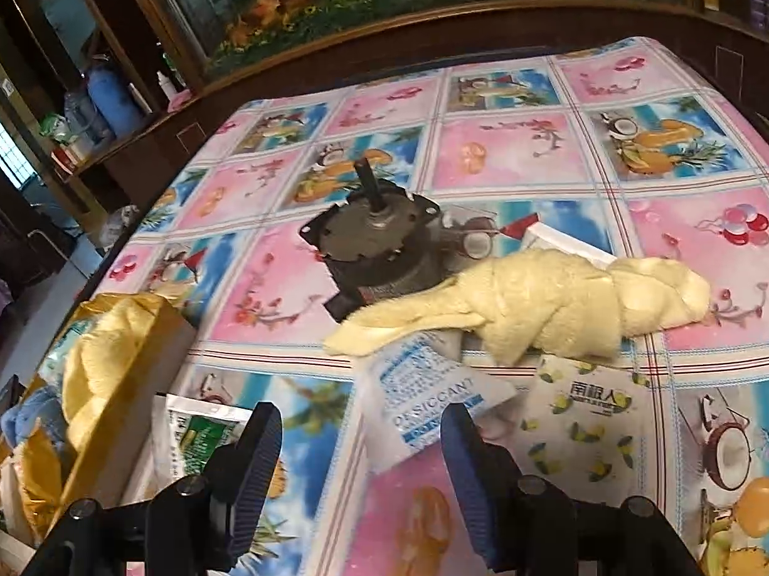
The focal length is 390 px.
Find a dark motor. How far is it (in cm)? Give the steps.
Pixel: (377, 247)
Endpoints: (319, 251), (437, 207)
Apparent span = √((437 - 319)² + (251 - 207)²) = 126 px
Real span ≈ 6.5 cm
Distance = focal length × real span / apparent span = 390 × 6.5 / 126 = 20.1 cm
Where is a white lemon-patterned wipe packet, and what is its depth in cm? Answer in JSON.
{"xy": [576, 436], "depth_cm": 12.9}
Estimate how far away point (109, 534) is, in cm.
6.1
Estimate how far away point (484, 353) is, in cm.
19.2
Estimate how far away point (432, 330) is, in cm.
18.4
